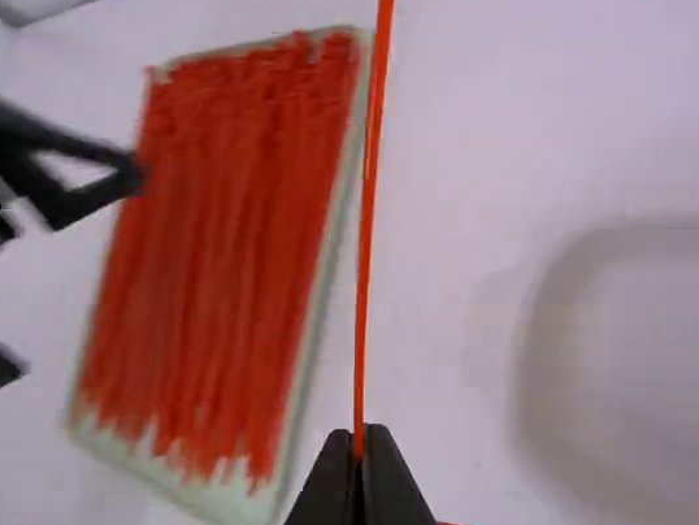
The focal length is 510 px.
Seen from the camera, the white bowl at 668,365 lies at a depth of 0.23 meters.
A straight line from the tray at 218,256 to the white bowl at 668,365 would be 0.31 meters long.
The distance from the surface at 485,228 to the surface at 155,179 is 0.32 meters.
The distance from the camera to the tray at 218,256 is 0.40 meters.
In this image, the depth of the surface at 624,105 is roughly 0.27 meters.
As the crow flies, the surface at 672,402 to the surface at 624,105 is 0.15 meters.
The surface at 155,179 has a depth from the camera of 0.47 meters.
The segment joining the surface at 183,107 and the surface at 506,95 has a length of 0.30 meters.
